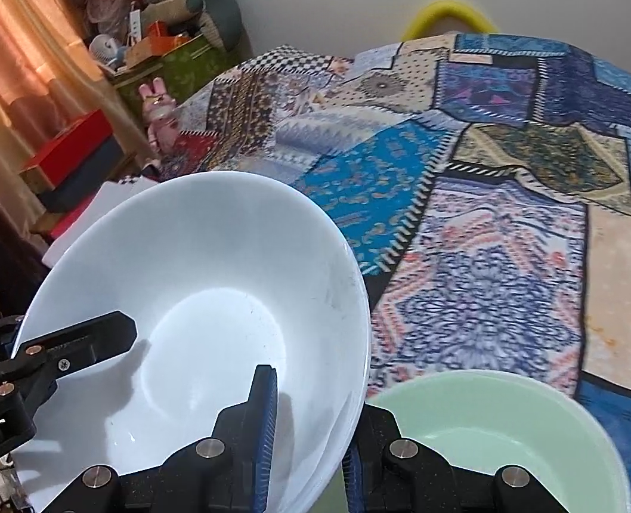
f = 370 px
Input: Who's farther from the camera here, the spot at (210, 73) or the spot at (386, 503)?
Output: spot at (210, 73)
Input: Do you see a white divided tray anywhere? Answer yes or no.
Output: no
Input: the spot at (6, 375) further from lens than the spot at (532, 229)
Answer yes or no.
Output: no
